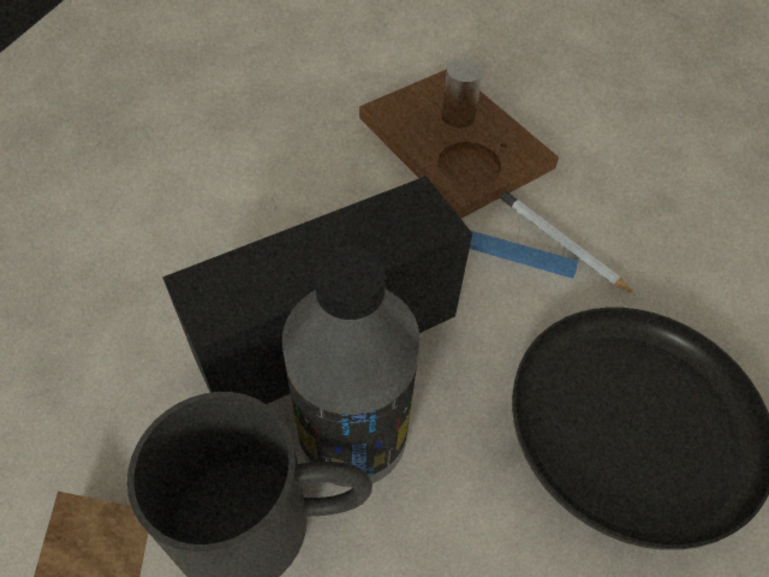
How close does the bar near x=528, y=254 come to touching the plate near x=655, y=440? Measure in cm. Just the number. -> 4.2
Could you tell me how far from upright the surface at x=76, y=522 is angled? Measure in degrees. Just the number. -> 54
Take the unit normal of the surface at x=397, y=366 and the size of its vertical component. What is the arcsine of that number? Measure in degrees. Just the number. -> 31
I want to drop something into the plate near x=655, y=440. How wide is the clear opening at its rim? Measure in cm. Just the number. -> 15.3
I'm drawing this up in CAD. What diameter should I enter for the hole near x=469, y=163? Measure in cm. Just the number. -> 5.1
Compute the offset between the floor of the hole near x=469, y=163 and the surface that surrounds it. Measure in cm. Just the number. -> 0.7
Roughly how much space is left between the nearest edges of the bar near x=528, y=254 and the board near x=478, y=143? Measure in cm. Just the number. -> 1.3
